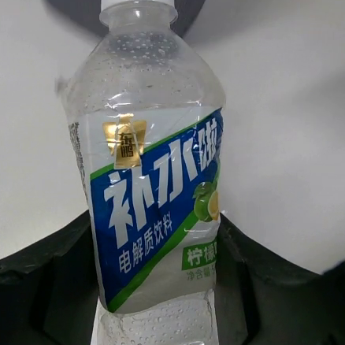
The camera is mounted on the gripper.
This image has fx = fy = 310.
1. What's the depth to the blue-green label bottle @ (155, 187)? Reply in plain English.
Its depth is about 10.9 cm.
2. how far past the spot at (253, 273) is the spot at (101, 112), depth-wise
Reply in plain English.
3.6 cm more distance.
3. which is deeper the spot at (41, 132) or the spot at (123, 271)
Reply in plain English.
It's the spot at (41, 132).
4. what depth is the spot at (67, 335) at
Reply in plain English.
Around 9.0 cm.
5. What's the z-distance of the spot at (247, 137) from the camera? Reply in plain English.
It's 41.5 cm away.
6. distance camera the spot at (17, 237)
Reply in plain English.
Close to 32.5 cm.
